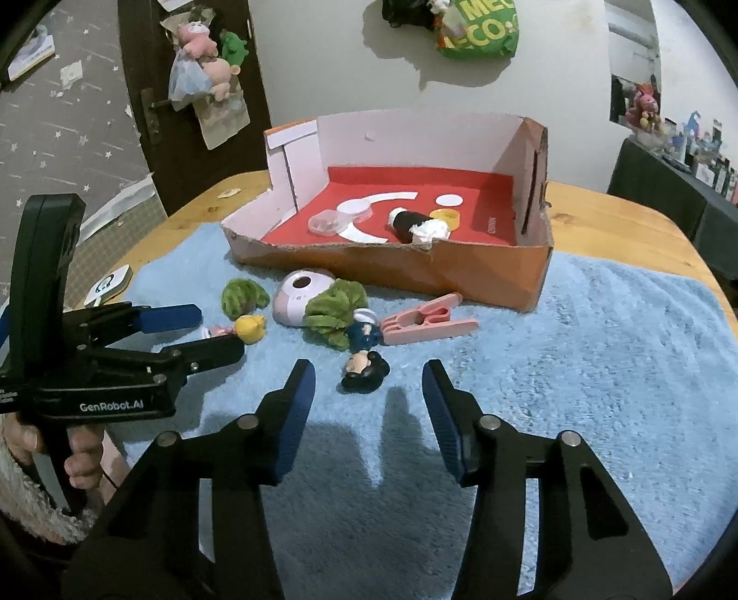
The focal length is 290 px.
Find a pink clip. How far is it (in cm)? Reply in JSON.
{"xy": [426, 321], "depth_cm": 17.5}
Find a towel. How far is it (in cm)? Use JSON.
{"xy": [575, 353], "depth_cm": 14.7}
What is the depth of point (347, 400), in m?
0.154
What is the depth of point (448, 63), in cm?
88.4
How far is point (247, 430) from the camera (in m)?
0.070
